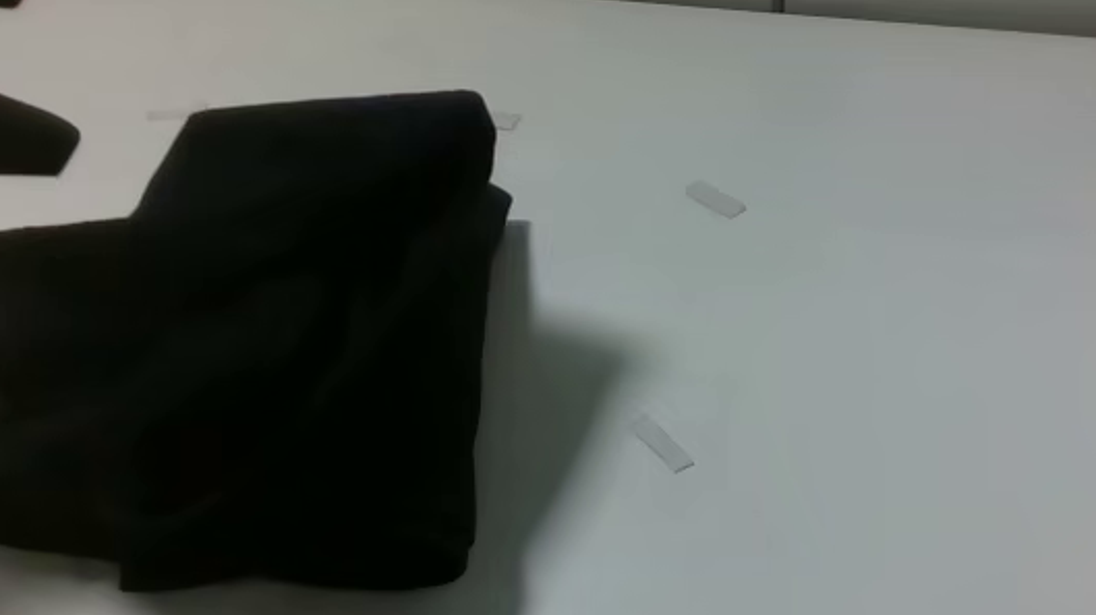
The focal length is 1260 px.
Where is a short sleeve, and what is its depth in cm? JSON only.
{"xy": [270, 330], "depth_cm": 42.6}
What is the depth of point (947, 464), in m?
0.481
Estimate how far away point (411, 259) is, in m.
0.462
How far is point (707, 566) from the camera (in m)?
0.457
